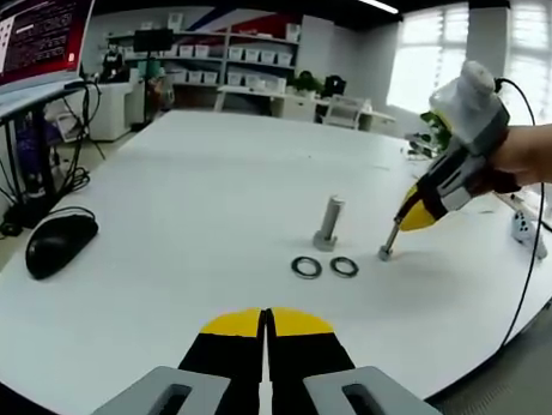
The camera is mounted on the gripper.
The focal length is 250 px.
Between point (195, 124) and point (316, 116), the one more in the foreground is point (195, 124).
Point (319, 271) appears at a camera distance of 27.9 cm.
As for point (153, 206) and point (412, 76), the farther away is point (412, 76).
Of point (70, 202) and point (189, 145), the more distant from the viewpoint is point (189, 145).
